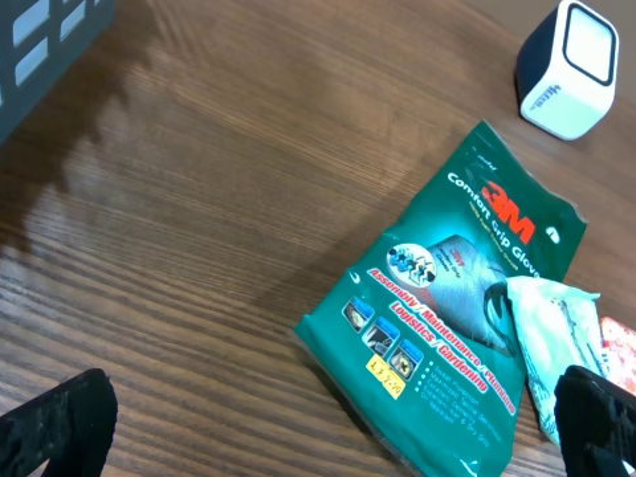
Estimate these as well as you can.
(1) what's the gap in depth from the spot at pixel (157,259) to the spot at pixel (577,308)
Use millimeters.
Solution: 60 millimeters
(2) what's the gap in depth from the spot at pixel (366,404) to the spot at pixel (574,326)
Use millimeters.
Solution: 75 millimeters
